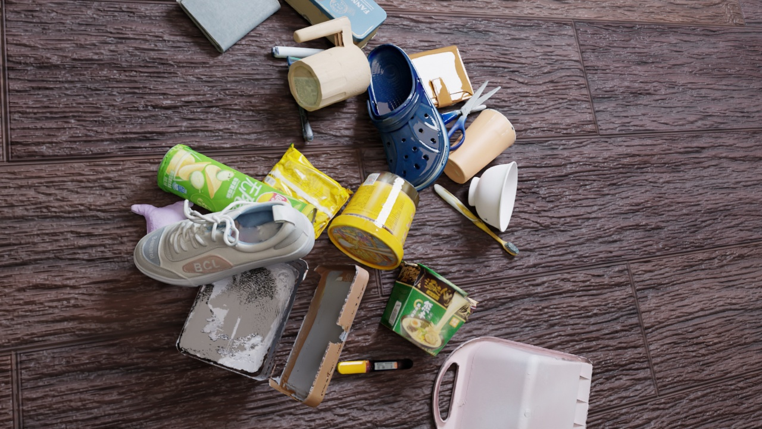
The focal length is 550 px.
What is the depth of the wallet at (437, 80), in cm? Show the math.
Edges: (432, 49), (452, 105)
Physical size parallel to the image plane ≈ 10.4 cm
Apparent size = √((452 − 432)² + (105 − 49)²) = 59 px
Depth = focal length × physical size / apparent size = 550 × 10.4 / 59 = 96.9 cm
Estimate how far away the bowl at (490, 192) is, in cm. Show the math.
Edges: (514, 161), (500, 231)
Physical size parallel to the image plane ≈ 12.1 cm
Apparent size = √((514 − 500)² + (231 − 161)²) = 71 px
Depth = focal length × physical size / apparent size = 550 × 12.1 / 71 = 93.7 cm
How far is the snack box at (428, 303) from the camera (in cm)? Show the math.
Edges: (397, 275), (466, 320)
Physical size parallel to the image plane ≈ 12.5 cm
Apparent size = √((466 − 397)² + (320 − 275)²) = 82 px
Depth = focal length × physical size / apparent size = 550 × 12.5 / 82 = 83.8 cm
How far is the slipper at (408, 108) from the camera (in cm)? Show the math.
Edges: (378, 46), (430, 184)
Physical size parallel to the image plane ≈ 23.7 cm
Apparent size = √((430 − 378)² + (184 − 46)²) = 147 px
Depth = focal length × physical size / apparent size = 550 × 23.7 / 147 = 88.7 cm
